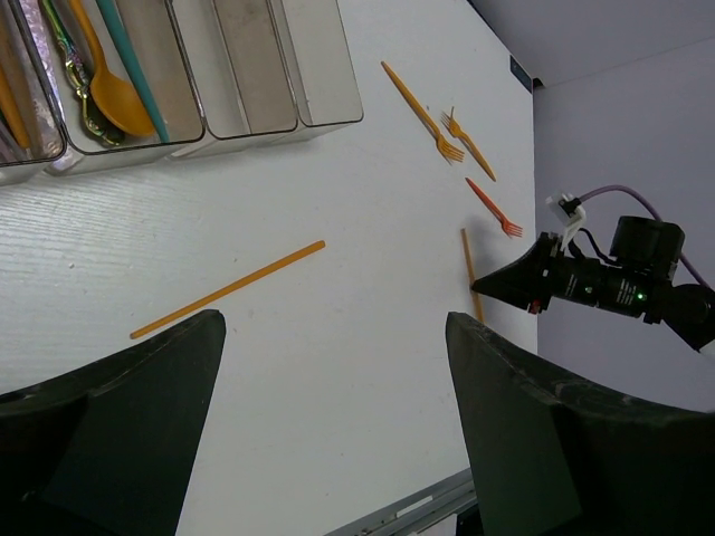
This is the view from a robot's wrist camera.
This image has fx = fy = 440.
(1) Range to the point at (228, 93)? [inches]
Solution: ~13.7 inches.
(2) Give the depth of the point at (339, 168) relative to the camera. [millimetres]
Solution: ~442 millimetres.
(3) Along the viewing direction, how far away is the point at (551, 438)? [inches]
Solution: ~2.8 inches.
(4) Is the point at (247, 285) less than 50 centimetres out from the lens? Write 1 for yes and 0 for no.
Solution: 1
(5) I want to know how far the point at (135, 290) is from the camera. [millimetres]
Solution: ~291 millimetres.
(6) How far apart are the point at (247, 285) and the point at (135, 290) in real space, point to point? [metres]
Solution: ~0.089 metres.
